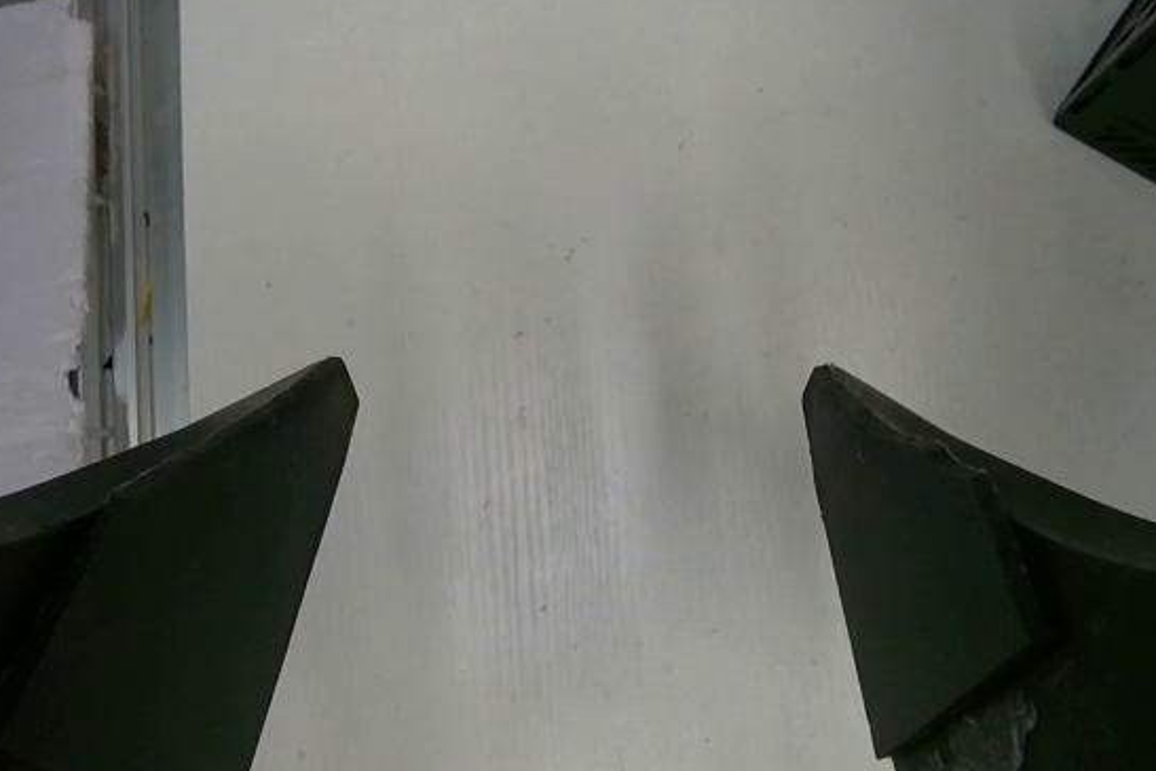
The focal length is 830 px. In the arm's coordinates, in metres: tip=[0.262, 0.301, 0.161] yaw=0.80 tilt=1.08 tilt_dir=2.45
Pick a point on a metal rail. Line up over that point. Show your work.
Metal rail: at (113, 91)
Spot straight below the gripper: (650, 414)
Error right in the image ≈ -0.231 m
Error up in the image ≈ 0.136 m
Image right, in the arm's axes = (cos(yaw), sin(yaw)) = (cos(0.80), sin(0.80)) = (0.697, 0.717)
Image up, in the arm's axes = (-sin(yaw), cos(yaw)) = (-0.717, 0.697)
Move = error right * image right + error up * image up = -0.231 * (0.697, 0.717) + 0.136 * (-0.717, 0.697) = (-0.259, -0.071) m
New position = tip + move = (0.262, 0.301) + (-0.259, -0.071) = (0.003, 0.230) m
Length of the move = sqrt((-0.259)^2 + (-0.071)^2) = 0.269 m
Lined up before the move (within 0.02 m)? 0.269 >= 0.02, so no
